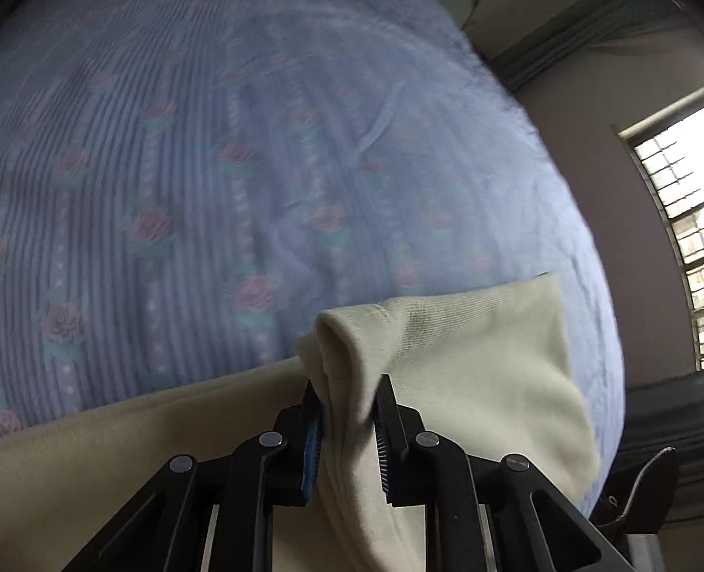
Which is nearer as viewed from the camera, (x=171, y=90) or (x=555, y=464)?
(x=171, y=90)

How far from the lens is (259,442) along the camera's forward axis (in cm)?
7.0

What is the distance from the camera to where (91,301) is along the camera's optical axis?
0.085 m

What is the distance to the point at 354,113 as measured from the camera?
0.208 m

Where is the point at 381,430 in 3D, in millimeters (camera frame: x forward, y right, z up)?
(81, 9, -42)

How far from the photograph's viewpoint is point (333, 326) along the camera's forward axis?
108 millimetres

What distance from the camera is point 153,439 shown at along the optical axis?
89 mm

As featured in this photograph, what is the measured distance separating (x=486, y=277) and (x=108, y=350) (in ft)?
0.827

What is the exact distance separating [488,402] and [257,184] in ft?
0.631

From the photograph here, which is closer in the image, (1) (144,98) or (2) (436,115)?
(1) (144,98)

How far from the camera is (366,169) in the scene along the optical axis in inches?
7.47

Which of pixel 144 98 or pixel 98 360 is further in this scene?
pixel 144 98

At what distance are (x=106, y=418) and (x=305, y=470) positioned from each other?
0.088 metres

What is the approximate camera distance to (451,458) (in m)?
0.064

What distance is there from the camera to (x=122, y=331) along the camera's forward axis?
0.090 meters

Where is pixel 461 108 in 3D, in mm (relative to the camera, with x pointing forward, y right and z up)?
(367, 162, 268)

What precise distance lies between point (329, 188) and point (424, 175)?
97 millimetres
